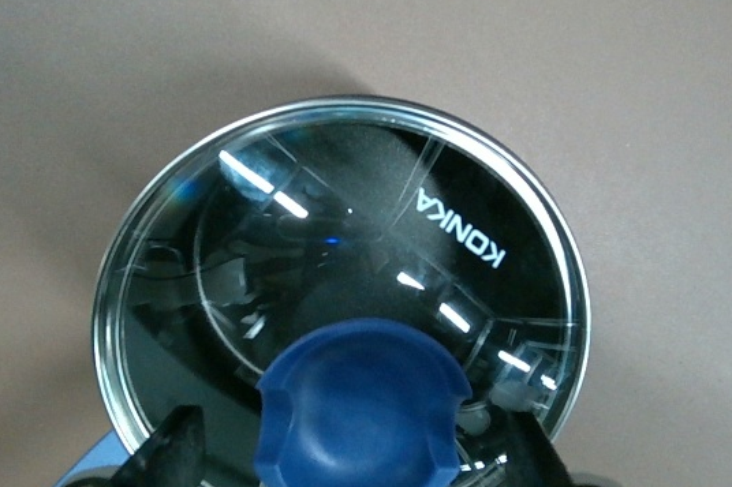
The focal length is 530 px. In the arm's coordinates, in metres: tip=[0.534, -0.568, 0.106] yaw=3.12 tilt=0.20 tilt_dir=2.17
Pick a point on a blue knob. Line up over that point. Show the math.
Blue knob: at (358, 420)
Going straight down, the gripper lands at: (356, 441)
Error right in the image ≈ 0.000 m
Error up in the image ≈ 0.019 m
Image right, in the arm's axes = (cos(yaw), sin(yaw)) = (cos(3.12), sin(3.12)) = (-1.000, 0.022)
Image up, in the arm's axes = (-sin(yaw), cos(yaw)) = (-0.022, -1.000)
Move = error right × image right + error up × image up = 0.000 × (-1.000, 0.022) + 0.019 × (-0.022, -1.000) = (0.000, -0.019) m
Goal = tip + move = (0.534, -0.568) + (0.000, -0.019) = (0.534, -0.587) m
Distance to move = √(0.000² + (-0.019)²) = 0.019 m
Lined up before moving (within 0.02 m)? 0.019 < 0.02, so yes
